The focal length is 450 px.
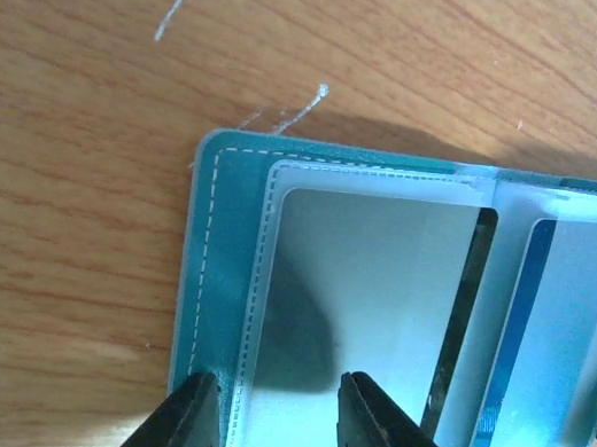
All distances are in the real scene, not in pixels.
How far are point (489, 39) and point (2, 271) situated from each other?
0.372 feet

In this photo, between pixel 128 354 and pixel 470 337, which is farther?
pixel 470 337

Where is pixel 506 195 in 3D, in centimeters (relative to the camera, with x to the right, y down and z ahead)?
(4.8, -0.7, 10.8)

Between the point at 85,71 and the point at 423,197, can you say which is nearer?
the point at 85,71

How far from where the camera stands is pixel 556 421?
136mm

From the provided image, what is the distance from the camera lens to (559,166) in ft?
0.426

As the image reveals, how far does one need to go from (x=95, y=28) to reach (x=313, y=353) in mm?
76

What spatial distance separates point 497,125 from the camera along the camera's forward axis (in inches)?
4.55

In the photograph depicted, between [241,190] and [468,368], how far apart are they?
0.078 m

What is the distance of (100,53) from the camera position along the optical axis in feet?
0.239

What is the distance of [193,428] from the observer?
7.2cm

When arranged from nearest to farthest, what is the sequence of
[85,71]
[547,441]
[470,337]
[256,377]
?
[85,71], [256,377], [470,337], [547,441]

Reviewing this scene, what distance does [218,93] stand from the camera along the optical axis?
83 millimetres

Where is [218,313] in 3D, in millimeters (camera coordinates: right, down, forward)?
(-16, 18, 88)

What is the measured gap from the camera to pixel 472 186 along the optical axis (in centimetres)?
10.4

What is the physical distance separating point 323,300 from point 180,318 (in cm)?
3.0

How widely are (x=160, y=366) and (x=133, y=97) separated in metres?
0.054

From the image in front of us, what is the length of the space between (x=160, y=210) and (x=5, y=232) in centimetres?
2.6

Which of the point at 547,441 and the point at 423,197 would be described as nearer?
the point at 423,197

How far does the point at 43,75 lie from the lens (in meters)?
0.070

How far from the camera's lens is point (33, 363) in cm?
8.0

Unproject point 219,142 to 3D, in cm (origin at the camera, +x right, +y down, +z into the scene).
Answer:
(-1.4, -1.5, 8.1)

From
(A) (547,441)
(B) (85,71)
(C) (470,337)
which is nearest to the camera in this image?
(B) (85,71)
